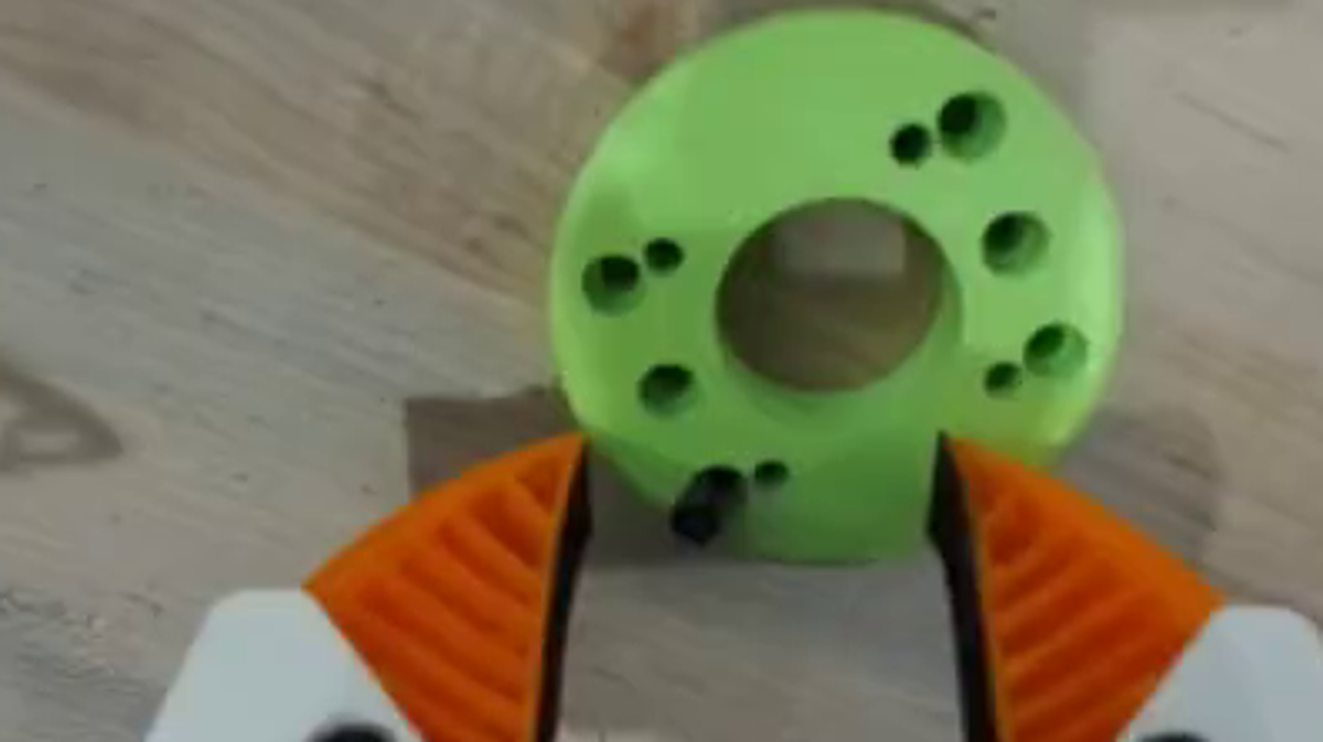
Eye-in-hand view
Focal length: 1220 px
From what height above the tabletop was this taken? The camera is at 20.6 centimeters.
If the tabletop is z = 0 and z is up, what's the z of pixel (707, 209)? Its height is 2.2 centimeters.
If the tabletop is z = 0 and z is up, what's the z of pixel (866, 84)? Its height is 2.0 centimeters.
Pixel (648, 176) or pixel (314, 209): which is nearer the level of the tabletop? Pixel (314, 209) is lower.
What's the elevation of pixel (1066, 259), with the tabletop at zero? Its height is 2.0 centimeters.
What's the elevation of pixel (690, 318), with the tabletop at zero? Its height is 2.1 centimeters.
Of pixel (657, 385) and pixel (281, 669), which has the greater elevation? Pixel (281, 669) is higher.
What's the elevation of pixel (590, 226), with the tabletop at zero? It's 2.1 centimeters up.
